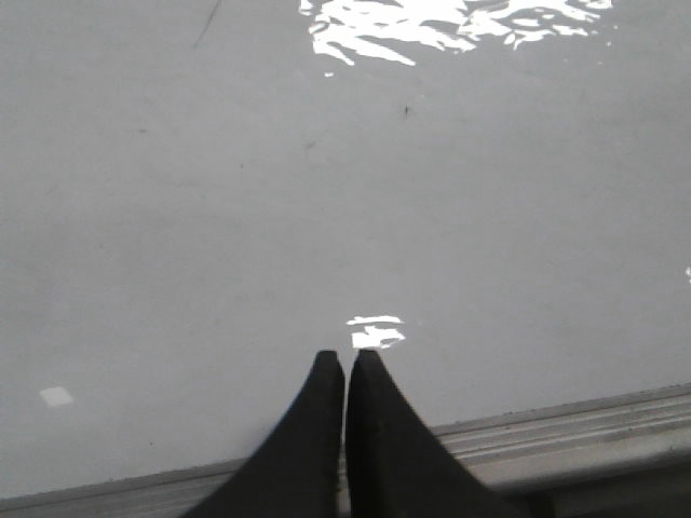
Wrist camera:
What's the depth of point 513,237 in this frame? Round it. 15 cm
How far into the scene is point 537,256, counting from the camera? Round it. 15 cm
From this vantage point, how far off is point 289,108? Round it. 15 cm
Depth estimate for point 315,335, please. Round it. 15 cm
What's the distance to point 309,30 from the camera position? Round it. 16 cm
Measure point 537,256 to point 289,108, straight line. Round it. 8 cm
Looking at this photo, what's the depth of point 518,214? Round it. 15 cm
